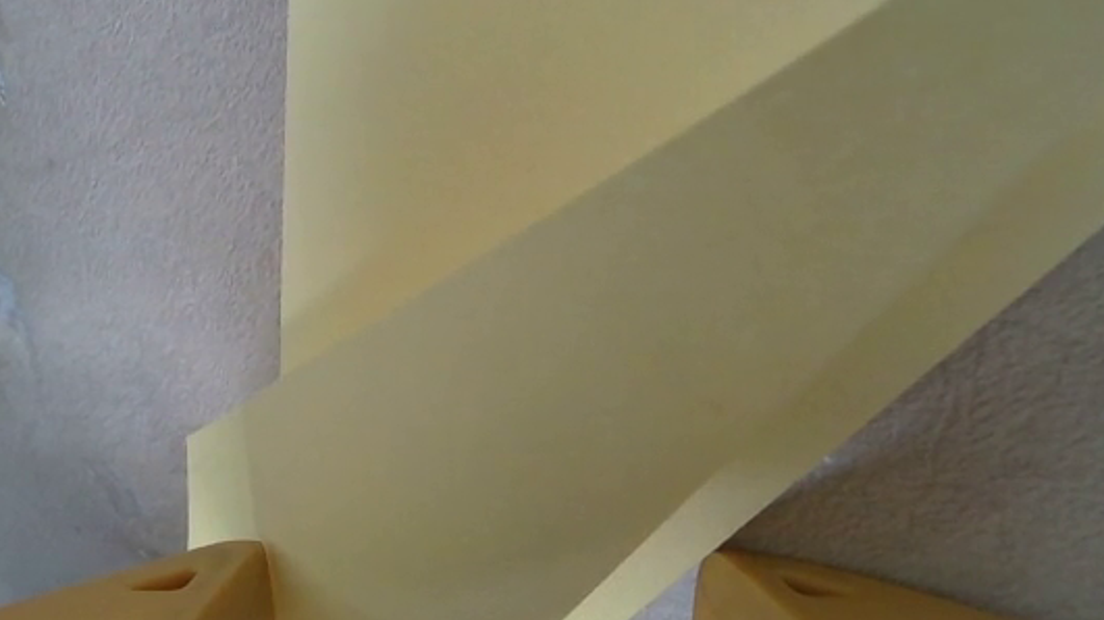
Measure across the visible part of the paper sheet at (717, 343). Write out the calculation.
True span ≈ 3.3 cm
Edges: (609, 182), (801, 469)
Span in the image = √((801 - 609)² + (469 - 182)²) = 345 px
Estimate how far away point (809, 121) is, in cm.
6.5
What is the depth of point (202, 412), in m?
0.129
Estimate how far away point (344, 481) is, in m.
0.100
